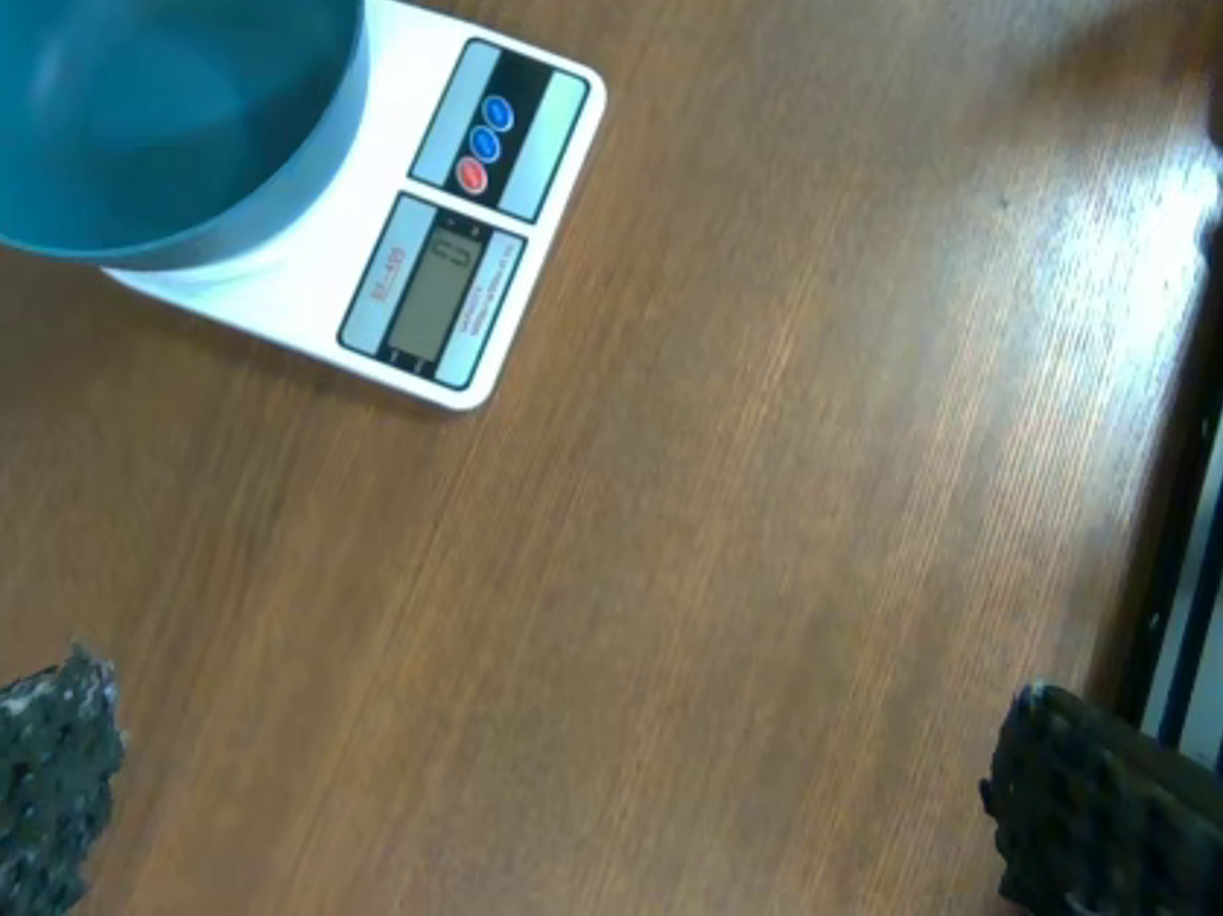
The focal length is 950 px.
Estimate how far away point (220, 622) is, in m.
0.37
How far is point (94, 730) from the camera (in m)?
0.09
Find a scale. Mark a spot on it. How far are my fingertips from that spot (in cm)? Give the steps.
Where the fingertips would meet: pixel (561, 728), depth: about 9.5 cm
Scale: pixel (389, 287), depth: about 37.4 cm
Ahead = object depth - fingertip depth = 37.4 - 9.5 = 27.9 cm
Right of the fingertips: about -7.1 cm
Down from the fingertips: about -7.5 cm
Straight-line distance = sqrt(ahead^2 + right^2 + down^2) = sqrt(27.9^2 + (-7.1)^2 + (-7.5)^2) = 29.8 cm
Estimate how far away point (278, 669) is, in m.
0.36
